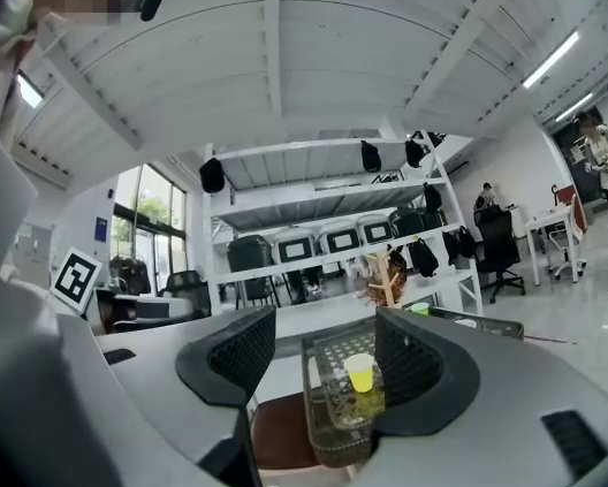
From the viewpoint of this photo, the yellow cup at (359, 372) is 35.2 cm away.
From the viewpoint of this photo, pixel (287, 362) is 147.3 cm away.
From the viewpoint of this photo, pixel (207, 230) is 105.0 cm away.
